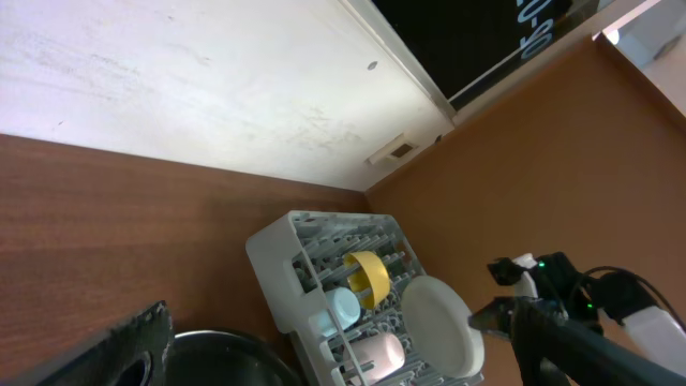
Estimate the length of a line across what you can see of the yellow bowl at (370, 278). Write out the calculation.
Real span ≈ 10.5 cm
Edges: (359, 252), (377, 305)
Span in pixels = sqrt((377 - 359)^2 + (305 - 252)^2) = 56 px
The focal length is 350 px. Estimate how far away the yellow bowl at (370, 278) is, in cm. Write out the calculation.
Distance from the camera = focal length * real span / span in pixels = 350 * 10.5 / 56 = 65.6 cm
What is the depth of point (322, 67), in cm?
54.3
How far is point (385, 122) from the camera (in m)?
0.810
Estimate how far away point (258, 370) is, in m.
0.476
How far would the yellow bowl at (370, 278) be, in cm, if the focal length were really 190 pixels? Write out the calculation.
Distance from the camera = focal length * real span / span in pixels = 190 * 10.5 / 56 = 35.6 cm
